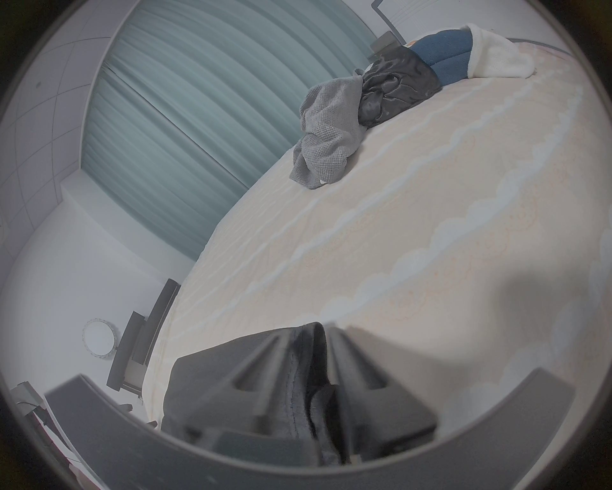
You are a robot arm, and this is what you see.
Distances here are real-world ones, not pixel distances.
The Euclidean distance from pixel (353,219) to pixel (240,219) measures 54 cm.
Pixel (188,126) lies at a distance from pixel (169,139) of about 26 cm.
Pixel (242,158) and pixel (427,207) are 159 cm apart.
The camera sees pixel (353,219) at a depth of 15 cm.
